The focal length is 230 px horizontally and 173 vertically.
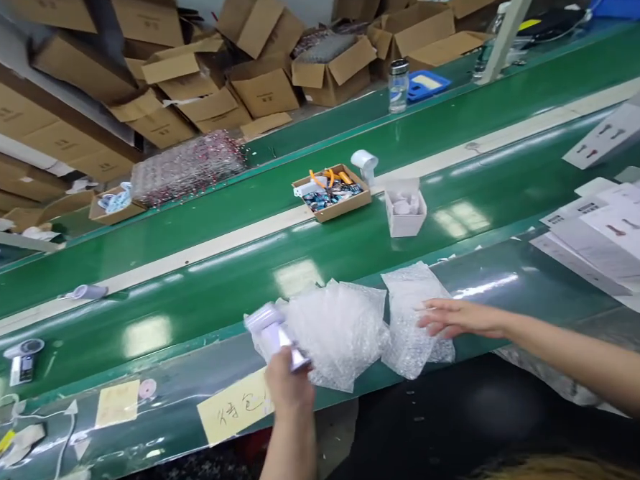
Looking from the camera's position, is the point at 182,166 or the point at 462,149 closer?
the point at 462,149

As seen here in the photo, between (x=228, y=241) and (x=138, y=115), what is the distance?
259.4cm

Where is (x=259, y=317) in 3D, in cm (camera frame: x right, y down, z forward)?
(-11.1, 18.9, 42.2)

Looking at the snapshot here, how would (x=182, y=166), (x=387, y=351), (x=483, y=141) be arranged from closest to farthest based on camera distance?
(x=387, y=351)
(x=483, y=141)
(x=182, y=166)

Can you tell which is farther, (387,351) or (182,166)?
(182,166)

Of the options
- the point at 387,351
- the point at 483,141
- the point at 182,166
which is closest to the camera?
the point at 387,351

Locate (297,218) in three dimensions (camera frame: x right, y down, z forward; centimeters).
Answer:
(-7.3, -9.7, 75.9)

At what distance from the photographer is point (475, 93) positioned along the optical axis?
955mm

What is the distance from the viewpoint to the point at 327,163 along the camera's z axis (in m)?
1.026

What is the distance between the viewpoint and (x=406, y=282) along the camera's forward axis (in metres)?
0.545

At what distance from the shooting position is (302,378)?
0.354 meters

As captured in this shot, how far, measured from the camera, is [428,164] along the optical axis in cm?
73.5

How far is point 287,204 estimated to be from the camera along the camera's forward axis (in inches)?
37.72

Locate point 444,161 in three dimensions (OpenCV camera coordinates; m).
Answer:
(0.410, -0.343, 0.724)

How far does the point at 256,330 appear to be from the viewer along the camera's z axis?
42.4cm

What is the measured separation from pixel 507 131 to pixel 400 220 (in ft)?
2.032

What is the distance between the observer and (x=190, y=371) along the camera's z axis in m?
0.610

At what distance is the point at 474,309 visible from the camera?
34.7 centimetres

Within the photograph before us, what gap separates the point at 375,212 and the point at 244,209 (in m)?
0.542

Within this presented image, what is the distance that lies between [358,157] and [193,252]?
0.671 m

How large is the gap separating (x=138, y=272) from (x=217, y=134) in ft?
2.585

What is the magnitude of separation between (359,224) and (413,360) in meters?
0.493

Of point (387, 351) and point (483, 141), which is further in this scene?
point (483, 141)
